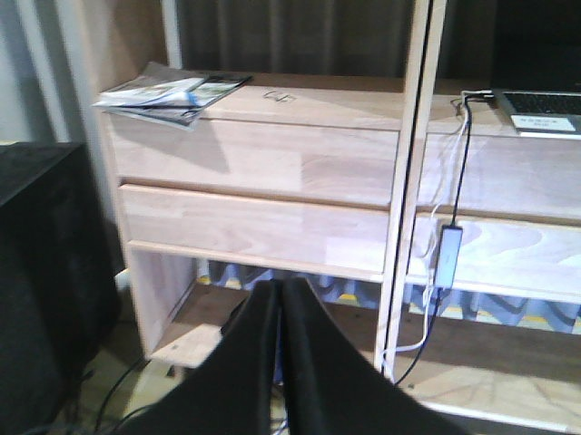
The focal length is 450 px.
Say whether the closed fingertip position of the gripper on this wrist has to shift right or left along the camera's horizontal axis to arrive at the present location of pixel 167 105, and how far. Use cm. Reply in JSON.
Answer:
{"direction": "left", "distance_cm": 20.4}

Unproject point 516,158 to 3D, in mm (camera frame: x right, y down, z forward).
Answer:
(381, -64, 733)

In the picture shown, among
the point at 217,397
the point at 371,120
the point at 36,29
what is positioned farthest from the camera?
the point at 36,29

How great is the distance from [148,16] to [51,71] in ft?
1.551

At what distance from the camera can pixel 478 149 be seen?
739 millimetres

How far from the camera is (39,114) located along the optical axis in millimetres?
1383

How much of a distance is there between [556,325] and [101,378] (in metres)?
1.281

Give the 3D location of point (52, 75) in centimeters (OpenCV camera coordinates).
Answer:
(-65.9, -35.4, 131.2)

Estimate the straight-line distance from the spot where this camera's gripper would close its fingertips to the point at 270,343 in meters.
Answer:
0.035

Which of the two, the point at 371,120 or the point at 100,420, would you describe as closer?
the point at 371,120

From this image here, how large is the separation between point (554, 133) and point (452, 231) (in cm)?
22.0

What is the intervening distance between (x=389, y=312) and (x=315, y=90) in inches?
19.34

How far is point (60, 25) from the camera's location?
1.240 metres

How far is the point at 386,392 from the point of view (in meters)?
0.068

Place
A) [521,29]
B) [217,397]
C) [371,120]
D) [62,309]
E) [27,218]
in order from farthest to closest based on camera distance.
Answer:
[62,309] → [27,218] → [521,29] → [371,120] → [217,397]

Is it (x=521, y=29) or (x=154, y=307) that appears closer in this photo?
(x=521, y=29)

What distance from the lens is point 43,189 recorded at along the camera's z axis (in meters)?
1.041

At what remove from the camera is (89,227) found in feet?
4.111

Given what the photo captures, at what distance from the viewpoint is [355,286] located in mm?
1321

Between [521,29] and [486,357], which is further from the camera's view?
[486,357]

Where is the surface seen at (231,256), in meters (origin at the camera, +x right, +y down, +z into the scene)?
(-0.103, 0.127, 0.960)

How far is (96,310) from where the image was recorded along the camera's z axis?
4.293 feet

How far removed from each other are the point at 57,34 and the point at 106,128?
57.1 centimetres

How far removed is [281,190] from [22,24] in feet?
3.089

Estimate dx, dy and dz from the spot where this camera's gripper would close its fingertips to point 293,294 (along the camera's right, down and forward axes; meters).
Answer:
(0.003, -0.007, -0.015)

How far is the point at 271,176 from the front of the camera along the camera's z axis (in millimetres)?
850

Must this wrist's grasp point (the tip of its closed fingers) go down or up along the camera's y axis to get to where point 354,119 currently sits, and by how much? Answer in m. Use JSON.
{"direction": "up", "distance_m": 0.164}
